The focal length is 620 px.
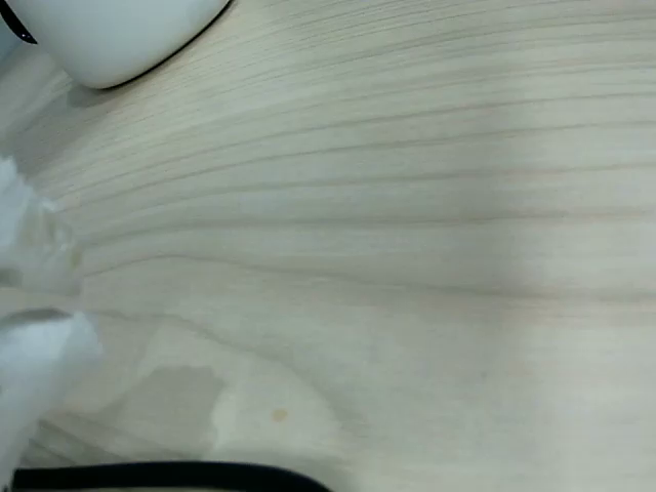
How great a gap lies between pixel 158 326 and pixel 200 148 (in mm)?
48

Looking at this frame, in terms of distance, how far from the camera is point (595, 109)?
90mm

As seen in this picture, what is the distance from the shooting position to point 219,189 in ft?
0.395

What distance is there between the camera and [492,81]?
0.105m

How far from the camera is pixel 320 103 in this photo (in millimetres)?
123

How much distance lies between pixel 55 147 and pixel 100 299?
9.7 cm

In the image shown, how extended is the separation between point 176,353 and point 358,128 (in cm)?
5.3

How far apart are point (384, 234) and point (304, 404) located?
0.029 metres

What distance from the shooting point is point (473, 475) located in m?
0.065

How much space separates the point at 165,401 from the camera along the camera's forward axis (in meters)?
0.092

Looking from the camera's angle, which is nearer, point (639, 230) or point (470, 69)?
point (639, 230)

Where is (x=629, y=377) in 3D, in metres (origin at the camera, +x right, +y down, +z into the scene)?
(0.032, 0.014, 0.063)

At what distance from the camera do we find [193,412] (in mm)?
89

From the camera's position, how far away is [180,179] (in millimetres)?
129

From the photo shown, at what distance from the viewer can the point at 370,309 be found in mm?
86

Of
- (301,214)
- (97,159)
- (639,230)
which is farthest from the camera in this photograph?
(97,159)

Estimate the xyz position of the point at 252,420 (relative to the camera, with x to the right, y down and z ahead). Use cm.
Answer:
(-1.5, 2.3, 8.3)

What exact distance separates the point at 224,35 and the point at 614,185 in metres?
0.133

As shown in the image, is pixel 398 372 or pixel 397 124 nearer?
pixel 398 372

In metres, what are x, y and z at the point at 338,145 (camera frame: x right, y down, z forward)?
(-0.003, -0.021, 0.112)

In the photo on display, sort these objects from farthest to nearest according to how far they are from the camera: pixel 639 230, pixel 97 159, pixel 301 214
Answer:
pixel 97 159
pixel 301 214
pixel 639 230

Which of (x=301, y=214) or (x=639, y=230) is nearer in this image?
(x=639, y=230)
